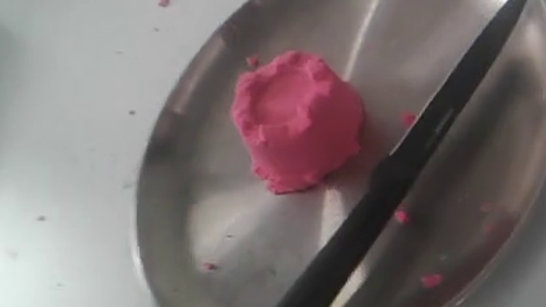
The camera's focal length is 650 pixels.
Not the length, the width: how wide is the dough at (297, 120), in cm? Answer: 6.5
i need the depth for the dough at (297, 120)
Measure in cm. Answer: 32.6
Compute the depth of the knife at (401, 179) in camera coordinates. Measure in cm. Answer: 30.7
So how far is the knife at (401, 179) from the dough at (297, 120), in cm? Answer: 6.3
